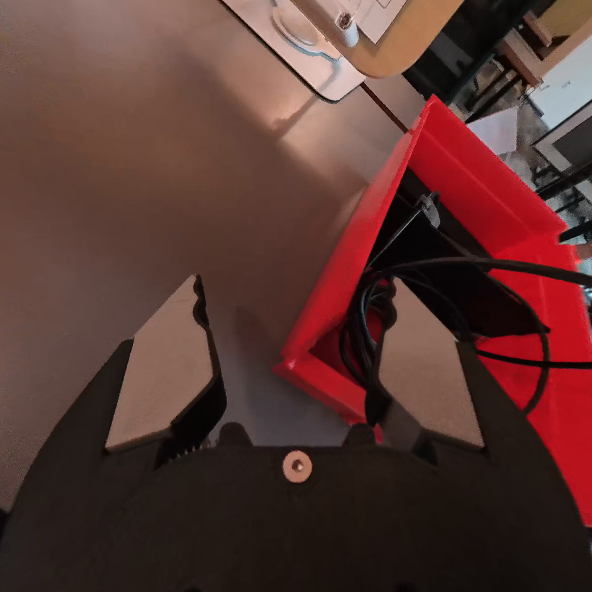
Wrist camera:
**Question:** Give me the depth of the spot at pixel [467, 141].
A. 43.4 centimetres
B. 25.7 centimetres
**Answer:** B.

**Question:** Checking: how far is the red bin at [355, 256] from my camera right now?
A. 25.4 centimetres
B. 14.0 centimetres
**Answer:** B.

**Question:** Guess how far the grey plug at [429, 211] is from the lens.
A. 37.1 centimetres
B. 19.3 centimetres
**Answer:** B.

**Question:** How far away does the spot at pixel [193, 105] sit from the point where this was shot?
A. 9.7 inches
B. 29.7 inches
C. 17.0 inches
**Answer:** A.

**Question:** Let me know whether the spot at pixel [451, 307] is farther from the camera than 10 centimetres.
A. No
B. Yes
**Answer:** B.

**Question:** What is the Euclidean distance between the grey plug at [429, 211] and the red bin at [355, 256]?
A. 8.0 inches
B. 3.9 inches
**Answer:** B.

